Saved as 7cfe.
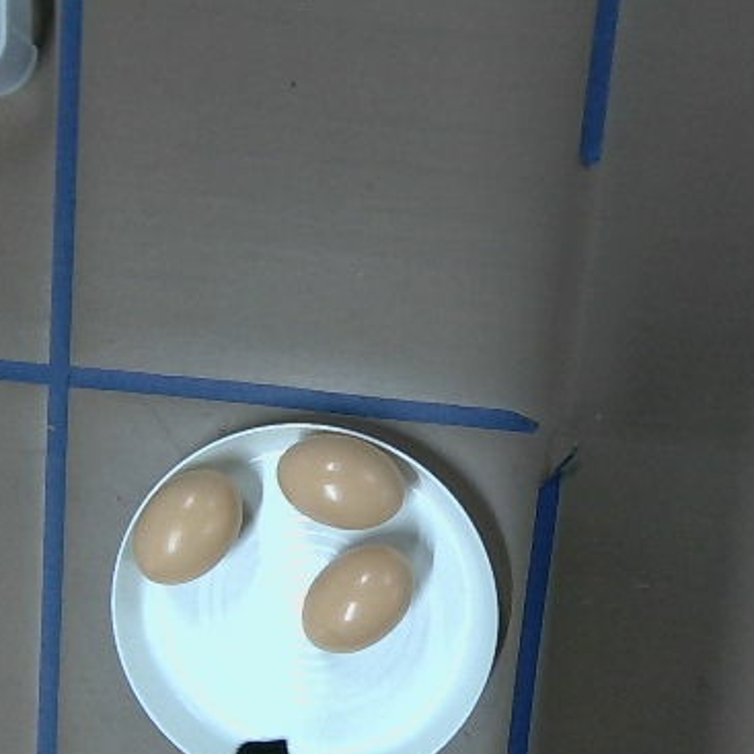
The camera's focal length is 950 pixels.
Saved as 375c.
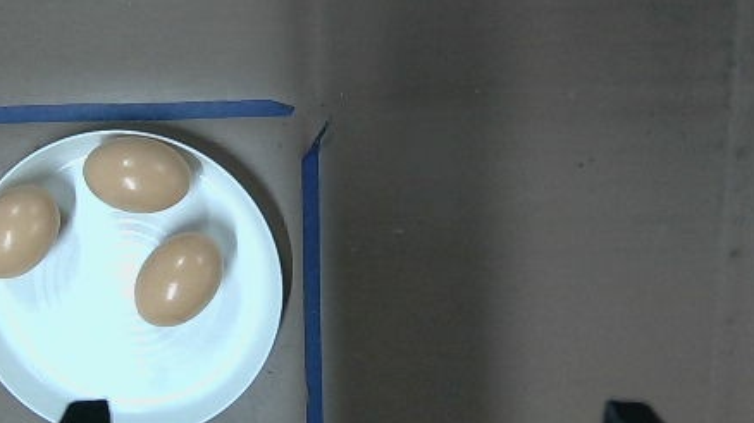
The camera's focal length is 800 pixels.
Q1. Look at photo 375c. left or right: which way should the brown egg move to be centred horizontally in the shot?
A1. Right

